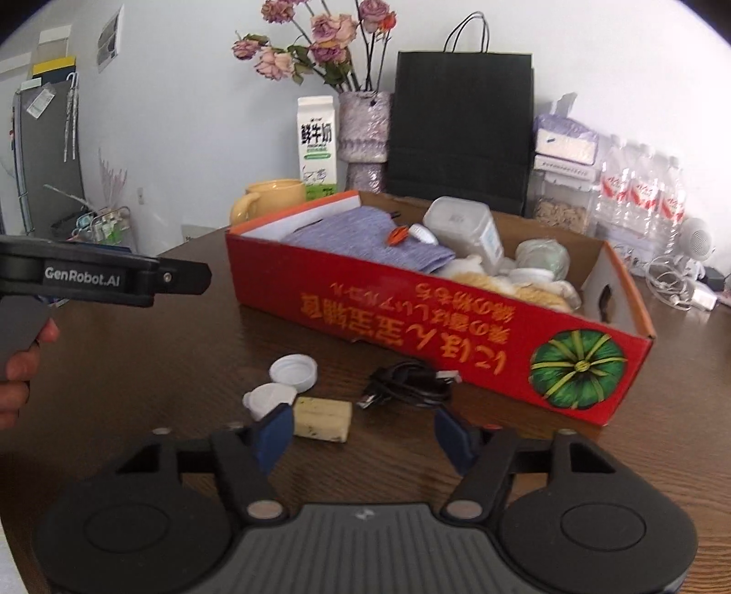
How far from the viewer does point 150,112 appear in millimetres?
1015

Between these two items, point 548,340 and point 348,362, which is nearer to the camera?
point 548,340

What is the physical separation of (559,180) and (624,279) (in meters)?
0.30

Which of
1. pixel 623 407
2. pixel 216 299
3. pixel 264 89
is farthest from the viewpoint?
pixel 264 89

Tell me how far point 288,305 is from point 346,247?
68mm

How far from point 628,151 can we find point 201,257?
74.1cm

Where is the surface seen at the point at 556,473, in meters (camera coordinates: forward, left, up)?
(0.063, -0.043, -0.032)

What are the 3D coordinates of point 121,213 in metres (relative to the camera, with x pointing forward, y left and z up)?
(1.375, 1.297, 0.615)

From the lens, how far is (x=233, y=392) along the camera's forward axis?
0.690 feet

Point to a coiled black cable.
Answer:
(407, 386)

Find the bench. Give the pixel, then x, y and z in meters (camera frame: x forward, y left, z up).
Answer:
[137, 366], at (0.229, 0.185, -0.029)

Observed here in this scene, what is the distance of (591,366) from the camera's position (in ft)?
0.54

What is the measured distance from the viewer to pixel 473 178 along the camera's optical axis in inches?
20.65

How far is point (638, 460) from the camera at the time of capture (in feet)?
0.50

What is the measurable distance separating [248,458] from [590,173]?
21.51 inches

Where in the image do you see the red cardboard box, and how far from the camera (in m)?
(411, 293), 0.206 m

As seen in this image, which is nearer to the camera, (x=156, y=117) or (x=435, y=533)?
(x=435, y=533)

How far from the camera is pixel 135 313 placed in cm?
30.1

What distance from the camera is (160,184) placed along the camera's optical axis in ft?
3.87

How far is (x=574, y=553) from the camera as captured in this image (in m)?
0.04
